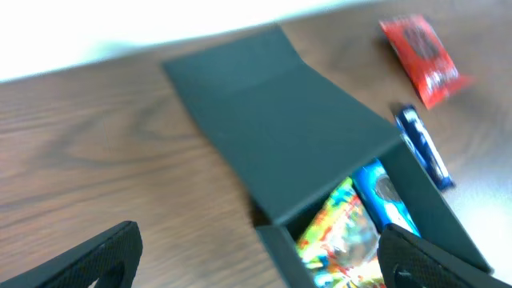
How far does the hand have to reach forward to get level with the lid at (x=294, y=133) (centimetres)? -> I'd say 21.1 cm.
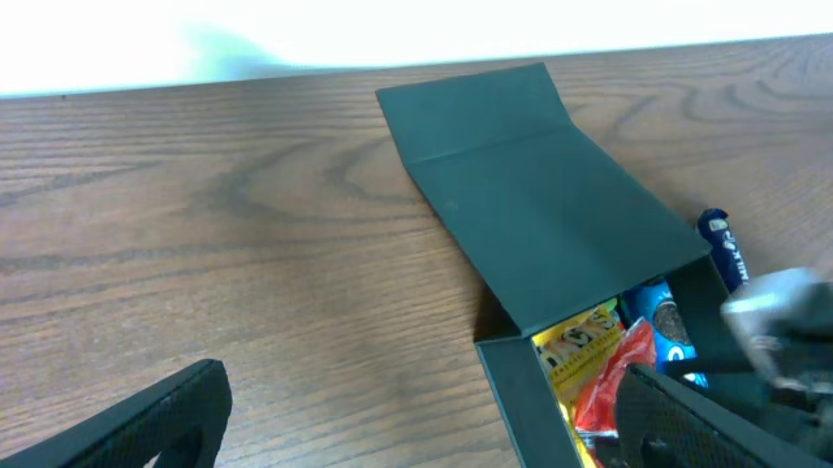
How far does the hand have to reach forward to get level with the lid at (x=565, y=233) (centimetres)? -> I'd say 23.6 cm.
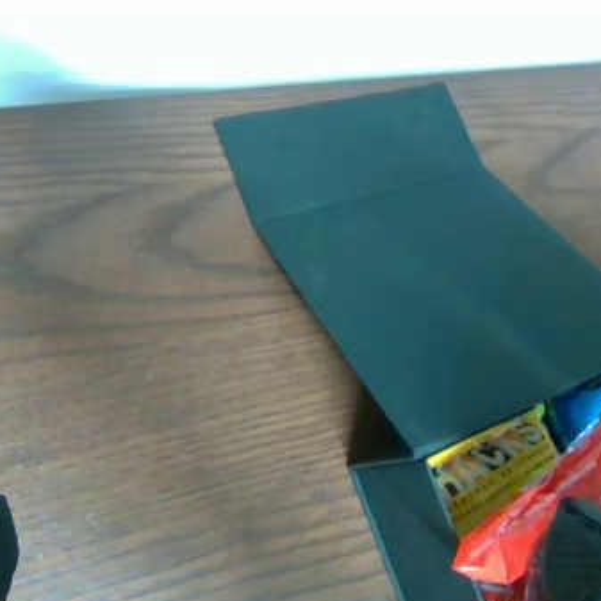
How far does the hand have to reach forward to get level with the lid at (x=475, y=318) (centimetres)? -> I'd say 23.6 cm.
